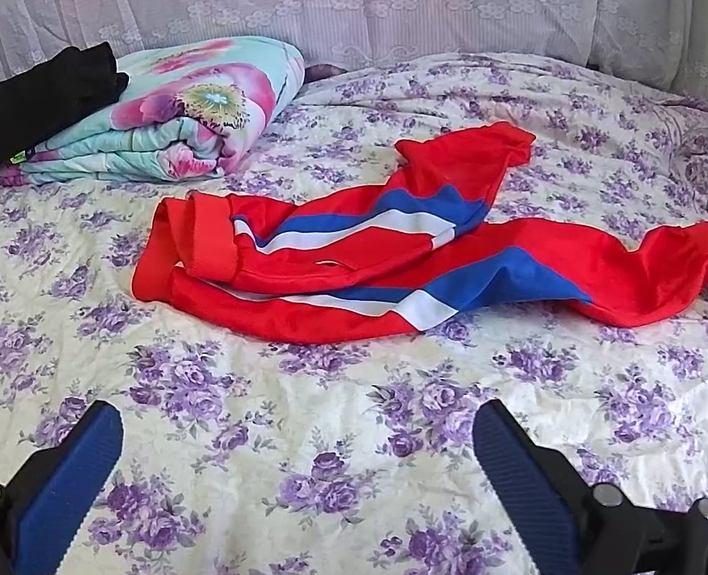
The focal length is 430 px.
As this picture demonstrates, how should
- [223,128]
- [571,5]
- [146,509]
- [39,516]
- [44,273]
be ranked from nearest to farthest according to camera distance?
[39,516], [146,509], [44,273], [223,128], [571,5]

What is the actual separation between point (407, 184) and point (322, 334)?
9.92 inches

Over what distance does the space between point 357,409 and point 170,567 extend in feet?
0.459

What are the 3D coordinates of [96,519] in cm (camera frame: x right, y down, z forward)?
(-12.5, 11.9, 16.2)

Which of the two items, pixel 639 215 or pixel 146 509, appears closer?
pixel 146 509

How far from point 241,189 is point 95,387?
0.951 feet

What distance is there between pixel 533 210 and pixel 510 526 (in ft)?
1.276

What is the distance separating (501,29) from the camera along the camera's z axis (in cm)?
66.5

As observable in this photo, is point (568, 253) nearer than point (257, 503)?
No

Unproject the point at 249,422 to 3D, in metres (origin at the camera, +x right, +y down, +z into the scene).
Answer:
(-0.060, 0.080, 0.236)

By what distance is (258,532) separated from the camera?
0.599 ft

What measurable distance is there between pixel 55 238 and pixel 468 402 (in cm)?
41.7

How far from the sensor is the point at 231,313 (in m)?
0.291

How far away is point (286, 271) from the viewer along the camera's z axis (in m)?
0.320

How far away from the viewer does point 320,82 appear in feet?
2.535

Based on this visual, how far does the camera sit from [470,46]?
70.0 cm

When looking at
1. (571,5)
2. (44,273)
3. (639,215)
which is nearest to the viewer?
(44,273)

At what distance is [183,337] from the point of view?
274 mm

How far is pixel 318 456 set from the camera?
0.734 ft

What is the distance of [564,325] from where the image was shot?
0.321m

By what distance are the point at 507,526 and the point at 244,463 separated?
14.8cm

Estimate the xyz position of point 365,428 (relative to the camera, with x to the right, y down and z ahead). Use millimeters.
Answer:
(8, 82, 241)

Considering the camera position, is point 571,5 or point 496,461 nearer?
point 496,461
